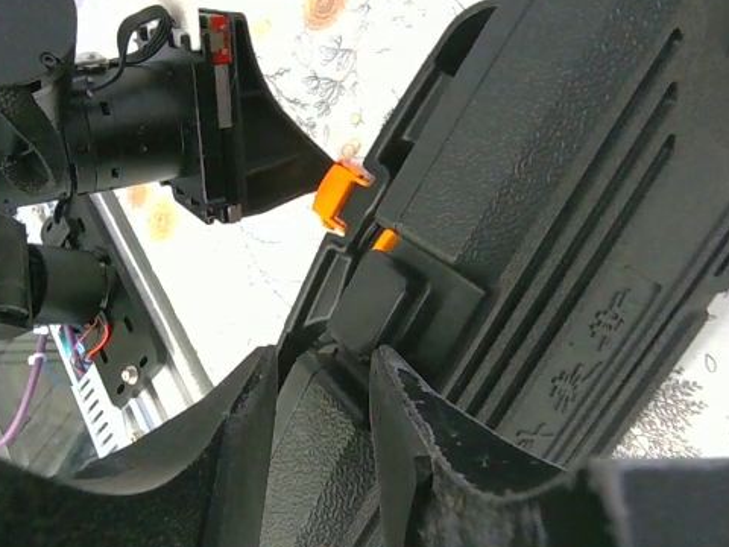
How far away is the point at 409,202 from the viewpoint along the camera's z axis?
0.147 metres

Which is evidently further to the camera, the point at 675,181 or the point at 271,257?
the point at 271,257

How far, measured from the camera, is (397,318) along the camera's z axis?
5.66 inches

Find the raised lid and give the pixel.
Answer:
[594,216]

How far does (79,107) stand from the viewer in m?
0.237

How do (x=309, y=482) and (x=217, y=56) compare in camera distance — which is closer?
(x=309, y=482)

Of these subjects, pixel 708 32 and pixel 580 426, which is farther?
pixel 580 426

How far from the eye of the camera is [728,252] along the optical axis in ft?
0.728

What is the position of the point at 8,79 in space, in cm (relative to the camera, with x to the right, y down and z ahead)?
(-10.7, -5.8, 17.1)

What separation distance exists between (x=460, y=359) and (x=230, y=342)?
292mm

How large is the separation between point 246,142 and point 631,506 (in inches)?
11.40

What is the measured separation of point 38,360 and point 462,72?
1.681 ft

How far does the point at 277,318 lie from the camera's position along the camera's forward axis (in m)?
0.389

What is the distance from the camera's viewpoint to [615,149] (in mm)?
142

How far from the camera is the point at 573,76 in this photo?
0.135 metres

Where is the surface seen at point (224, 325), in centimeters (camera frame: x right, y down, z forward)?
(-9.9, 3.7, 41.4)

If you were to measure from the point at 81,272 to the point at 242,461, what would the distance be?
41.3 centimetres

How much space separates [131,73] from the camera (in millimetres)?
259
